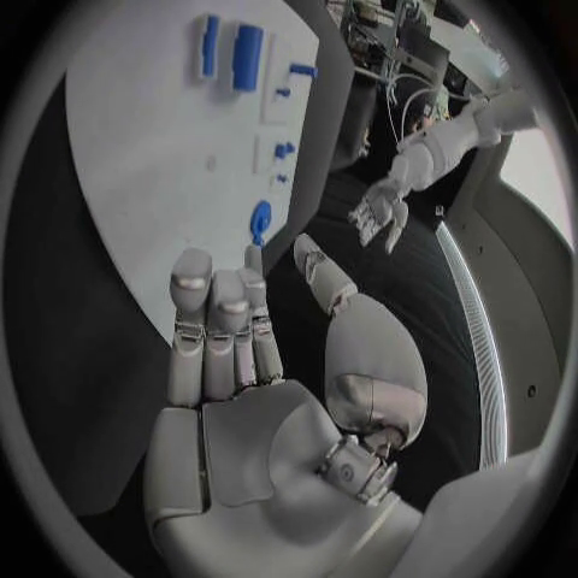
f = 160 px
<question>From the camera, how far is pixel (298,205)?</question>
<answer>About 51.9 cm</answer>
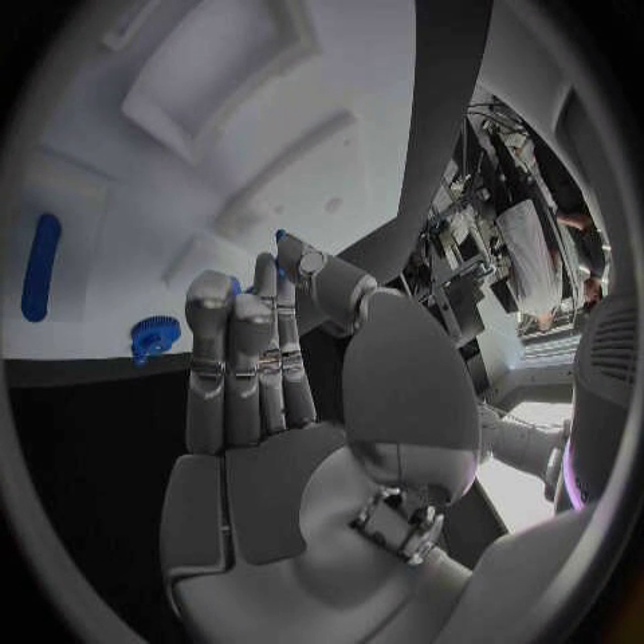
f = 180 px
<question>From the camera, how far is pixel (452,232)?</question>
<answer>About 105.7 cm</answer>
